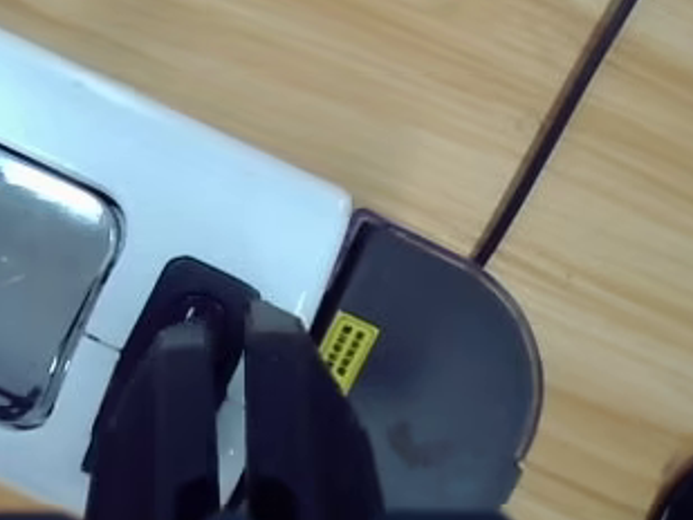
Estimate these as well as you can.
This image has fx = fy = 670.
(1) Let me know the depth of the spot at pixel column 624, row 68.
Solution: About 37.2 cm.
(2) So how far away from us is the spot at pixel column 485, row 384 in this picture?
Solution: About 18.4 cm.
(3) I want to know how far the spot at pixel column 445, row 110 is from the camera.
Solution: About 36.0 cm.
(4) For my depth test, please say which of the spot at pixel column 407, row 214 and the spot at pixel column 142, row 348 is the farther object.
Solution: The spot at pixel column 407, row 214.
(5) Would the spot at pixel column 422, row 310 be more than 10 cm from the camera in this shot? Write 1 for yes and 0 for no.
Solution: 1
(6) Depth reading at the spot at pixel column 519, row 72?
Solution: About 36.5 cm.
